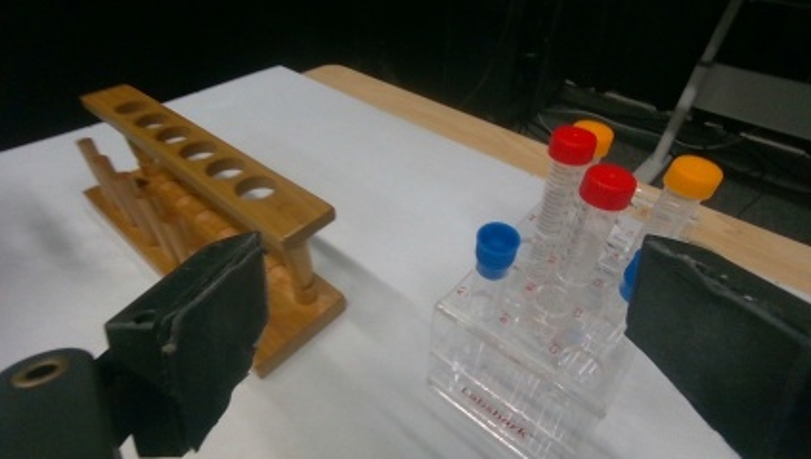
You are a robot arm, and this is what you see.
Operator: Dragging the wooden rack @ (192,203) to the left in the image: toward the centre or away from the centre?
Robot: away from the centre
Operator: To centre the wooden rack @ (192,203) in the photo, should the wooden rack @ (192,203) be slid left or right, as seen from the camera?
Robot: right
